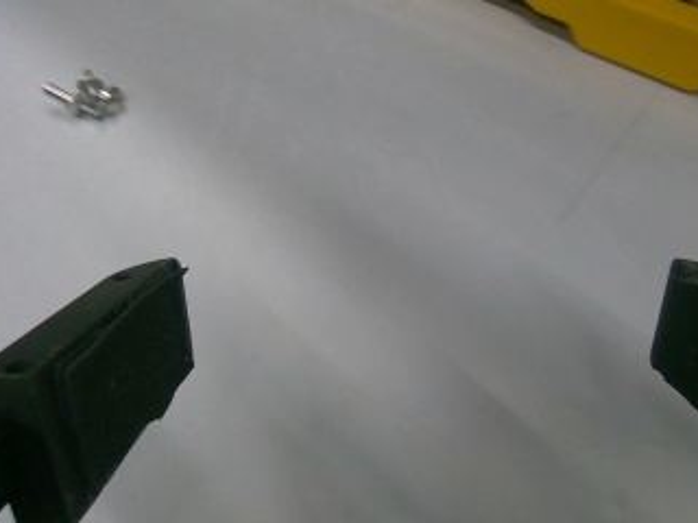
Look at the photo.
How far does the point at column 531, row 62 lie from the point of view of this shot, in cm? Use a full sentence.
From the lens, the point at column 531, row 62 is about 19.5 centimeters away.

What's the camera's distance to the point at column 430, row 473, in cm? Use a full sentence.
The z-distance from the camera to the point at column 430, row 473 is 11.2 centimeters.

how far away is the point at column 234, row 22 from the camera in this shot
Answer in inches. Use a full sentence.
The depth of the point at column 234, row 22 is 8.4 inches.

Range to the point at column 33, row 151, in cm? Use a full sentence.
Measured from the camera, the point at column 33, row 151 is 17.4 centimeters away.

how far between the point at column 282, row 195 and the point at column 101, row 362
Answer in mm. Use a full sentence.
The distance from the point at column 282, row 195 to the point at column 101, row 362 is 101 millimeters.

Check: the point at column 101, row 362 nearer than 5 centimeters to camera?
No

